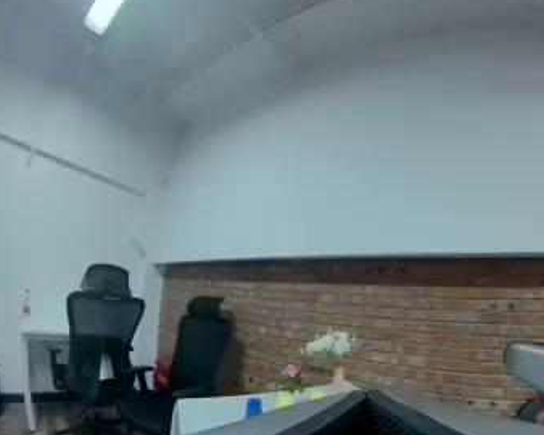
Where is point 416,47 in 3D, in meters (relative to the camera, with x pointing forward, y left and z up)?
(1.420, -0.884, 1.270)

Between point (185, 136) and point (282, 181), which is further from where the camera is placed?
point (185, 136)

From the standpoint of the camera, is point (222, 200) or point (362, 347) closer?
point (362, 347)

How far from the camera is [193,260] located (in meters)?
2.133

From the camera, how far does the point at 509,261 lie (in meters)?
0.748

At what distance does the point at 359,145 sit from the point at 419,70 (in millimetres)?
678

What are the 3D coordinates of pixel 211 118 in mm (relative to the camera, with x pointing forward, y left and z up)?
(2903, 709, 1113)

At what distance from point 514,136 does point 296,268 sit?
4.767 ft

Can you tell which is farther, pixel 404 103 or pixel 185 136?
pixel 185 136

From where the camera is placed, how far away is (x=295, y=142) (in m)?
1.772

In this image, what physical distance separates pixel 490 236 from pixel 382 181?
613 millimetres

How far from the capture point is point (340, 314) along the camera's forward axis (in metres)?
1.241

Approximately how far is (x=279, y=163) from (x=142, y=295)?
6.788ft

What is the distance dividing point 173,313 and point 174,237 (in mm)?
748

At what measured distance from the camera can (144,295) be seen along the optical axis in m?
2.630

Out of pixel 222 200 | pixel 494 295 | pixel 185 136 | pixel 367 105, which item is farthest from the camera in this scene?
pixel 185 136

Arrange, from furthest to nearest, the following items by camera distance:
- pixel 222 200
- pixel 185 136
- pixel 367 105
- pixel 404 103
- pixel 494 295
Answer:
pixel 185 136 → pixel 222 200 → pixel 367 105 → pixel 404 103 → pixel 494 295

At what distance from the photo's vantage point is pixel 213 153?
2531 millimetres

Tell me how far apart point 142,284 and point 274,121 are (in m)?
2.128

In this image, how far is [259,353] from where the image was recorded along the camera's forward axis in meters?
1.534

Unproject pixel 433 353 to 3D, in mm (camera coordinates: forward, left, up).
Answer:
(836, -717, -625)

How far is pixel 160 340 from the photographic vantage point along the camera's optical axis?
2.506 meters

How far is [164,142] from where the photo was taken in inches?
123.53
